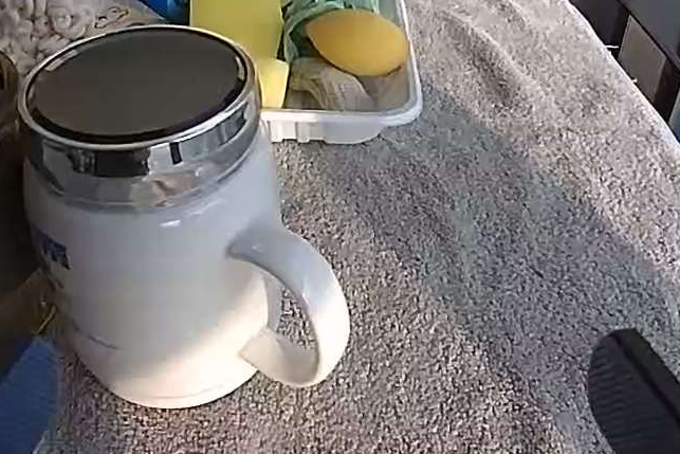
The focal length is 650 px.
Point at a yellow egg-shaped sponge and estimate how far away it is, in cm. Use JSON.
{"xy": [356, 39], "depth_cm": 37.5}
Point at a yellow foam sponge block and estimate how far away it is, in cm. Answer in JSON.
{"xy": [233, 5], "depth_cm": 40.2}
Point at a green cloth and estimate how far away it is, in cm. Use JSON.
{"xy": [315, 0], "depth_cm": 41.3}
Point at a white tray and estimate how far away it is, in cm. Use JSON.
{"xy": [398, 91], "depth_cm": 36.9}
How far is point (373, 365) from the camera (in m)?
0.248
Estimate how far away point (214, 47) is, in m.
0.208
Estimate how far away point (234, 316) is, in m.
0.207
